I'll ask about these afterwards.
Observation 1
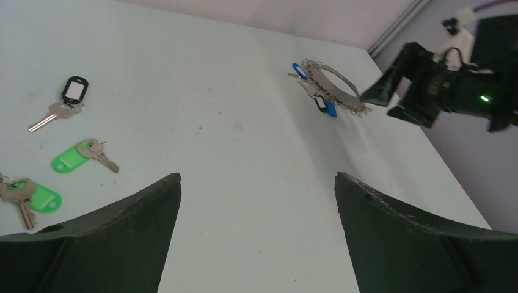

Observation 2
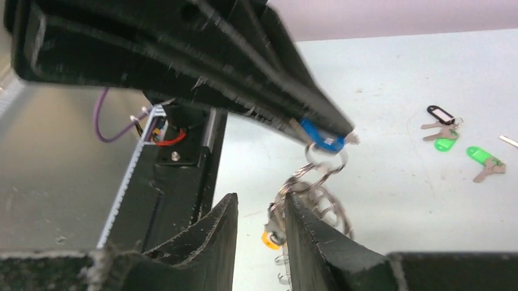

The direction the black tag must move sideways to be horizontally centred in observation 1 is right.
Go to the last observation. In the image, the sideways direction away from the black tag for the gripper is left.
